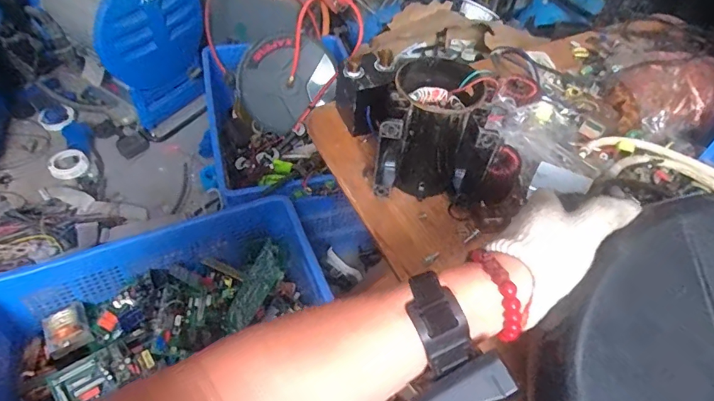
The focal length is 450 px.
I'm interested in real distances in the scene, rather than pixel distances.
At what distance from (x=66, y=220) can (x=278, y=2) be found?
93.6cm

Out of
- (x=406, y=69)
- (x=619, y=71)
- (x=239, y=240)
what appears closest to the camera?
(x=406, y=69)

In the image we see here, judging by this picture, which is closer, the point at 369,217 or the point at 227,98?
the point at 369,217

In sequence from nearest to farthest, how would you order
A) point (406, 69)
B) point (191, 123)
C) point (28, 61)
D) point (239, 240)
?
point (406, 69), point (239, 240), point (28, 61), point (191, 123)

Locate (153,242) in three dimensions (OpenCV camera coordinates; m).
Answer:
(-0.419, 0.086, 0.927)

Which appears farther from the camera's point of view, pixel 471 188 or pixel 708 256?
pixel 471 188

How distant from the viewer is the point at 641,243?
337mm

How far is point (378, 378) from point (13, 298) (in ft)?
2.768

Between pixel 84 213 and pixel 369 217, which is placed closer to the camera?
pixel 369 217

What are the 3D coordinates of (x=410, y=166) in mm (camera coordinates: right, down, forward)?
(64, -41, 537)

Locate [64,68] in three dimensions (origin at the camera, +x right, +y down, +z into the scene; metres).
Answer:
(-0.856, -0.387, 1.311)

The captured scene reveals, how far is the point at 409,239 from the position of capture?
538 millimetres

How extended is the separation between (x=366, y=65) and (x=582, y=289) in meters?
0.383

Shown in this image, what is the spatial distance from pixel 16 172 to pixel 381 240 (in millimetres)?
1272

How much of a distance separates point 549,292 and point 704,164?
1.376 feet

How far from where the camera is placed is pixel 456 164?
526 mm

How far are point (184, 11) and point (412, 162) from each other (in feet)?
3.825

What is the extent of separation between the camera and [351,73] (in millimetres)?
585

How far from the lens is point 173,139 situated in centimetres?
149.4

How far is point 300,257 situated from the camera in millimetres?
1083

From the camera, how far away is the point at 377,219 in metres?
0.553

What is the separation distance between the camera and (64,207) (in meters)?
1.268

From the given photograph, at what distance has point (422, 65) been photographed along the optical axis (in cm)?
52.0
